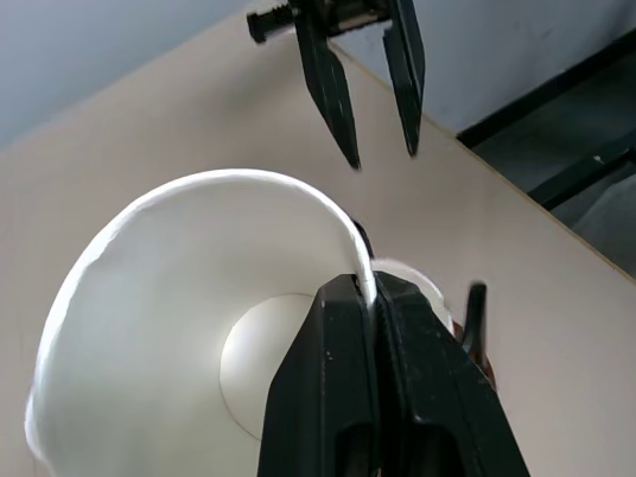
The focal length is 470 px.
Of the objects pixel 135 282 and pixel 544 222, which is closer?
pixel 135 282

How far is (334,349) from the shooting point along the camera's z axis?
67mm

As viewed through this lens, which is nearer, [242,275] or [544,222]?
[242,275]

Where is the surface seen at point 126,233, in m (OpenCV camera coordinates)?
(-0.038, -0.001, 0.093)

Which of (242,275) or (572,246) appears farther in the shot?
(572,246)

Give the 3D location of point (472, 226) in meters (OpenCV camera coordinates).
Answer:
(0.109, -0.009, 0.333)

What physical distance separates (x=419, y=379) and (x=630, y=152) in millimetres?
1258

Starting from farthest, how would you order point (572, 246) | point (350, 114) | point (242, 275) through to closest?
point (572, 246) → point (350, 114) → point (242, 275)

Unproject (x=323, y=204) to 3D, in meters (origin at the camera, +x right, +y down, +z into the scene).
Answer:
(0.001, -0.006, 0.090)

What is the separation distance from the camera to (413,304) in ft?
0.251

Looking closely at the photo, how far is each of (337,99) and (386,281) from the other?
0.138 m

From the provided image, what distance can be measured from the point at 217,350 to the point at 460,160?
27.4cm

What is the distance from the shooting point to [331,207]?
0.293 ft

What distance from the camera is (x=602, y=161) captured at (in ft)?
3.553

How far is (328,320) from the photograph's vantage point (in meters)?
0.072

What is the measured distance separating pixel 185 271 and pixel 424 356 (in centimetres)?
7.0

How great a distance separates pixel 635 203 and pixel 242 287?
41.8 cm

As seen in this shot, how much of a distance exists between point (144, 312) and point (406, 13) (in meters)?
0.167

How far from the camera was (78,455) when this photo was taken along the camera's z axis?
8.4cm

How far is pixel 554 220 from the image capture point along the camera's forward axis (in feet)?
1.056

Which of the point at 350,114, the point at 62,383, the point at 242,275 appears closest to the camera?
the point at 62,383

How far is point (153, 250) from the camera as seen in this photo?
0.101 meters

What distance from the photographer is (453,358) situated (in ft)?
0.217
